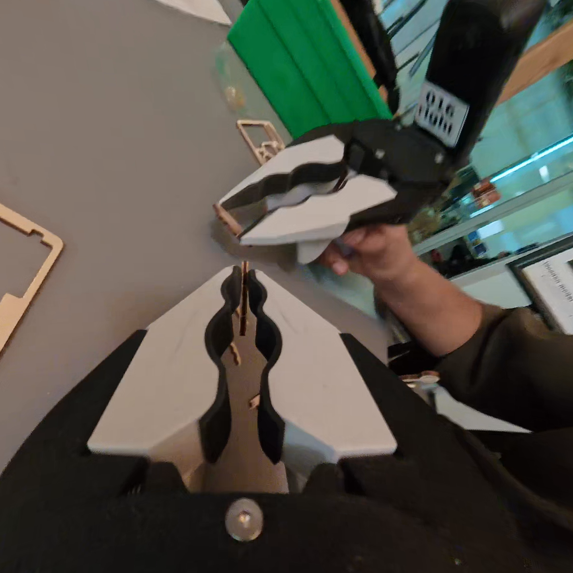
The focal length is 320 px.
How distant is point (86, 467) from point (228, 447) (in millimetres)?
114

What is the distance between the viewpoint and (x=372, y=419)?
7.2 cm

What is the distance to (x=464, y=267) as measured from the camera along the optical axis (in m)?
4.396

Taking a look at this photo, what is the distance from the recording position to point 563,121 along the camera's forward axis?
536.8cm

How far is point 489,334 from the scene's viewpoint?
1.300ft

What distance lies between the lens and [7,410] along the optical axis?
0.092m

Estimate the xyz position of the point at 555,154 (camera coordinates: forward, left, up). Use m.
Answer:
(5.314, -3.843, 1.868)

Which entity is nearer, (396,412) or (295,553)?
(295,553)

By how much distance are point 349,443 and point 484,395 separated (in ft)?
1.316

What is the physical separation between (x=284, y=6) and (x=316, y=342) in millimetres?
425

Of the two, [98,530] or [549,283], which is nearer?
[98,530]

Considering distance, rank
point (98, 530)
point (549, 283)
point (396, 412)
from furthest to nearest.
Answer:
point (549, 283) → point (396, 412) → point (98, 530)

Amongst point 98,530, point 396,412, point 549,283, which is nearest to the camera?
point 98,530

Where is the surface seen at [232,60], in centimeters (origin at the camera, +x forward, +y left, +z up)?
(38.7, 6.8, 26.2)

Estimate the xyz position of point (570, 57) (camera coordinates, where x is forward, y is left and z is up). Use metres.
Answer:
(2.238, -1.675, 1.356)

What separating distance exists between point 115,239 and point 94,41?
0.147 m

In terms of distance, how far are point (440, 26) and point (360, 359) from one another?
21.0 cm

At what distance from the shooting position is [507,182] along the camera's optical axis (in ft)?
18.182

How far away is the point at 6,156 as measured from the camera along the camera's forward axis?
0.411ft

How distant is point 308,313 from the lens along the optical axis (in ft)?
0.345

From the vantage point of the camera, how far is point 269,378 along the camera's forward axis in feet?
0.260

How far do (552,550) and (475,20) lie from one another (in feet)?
1.129
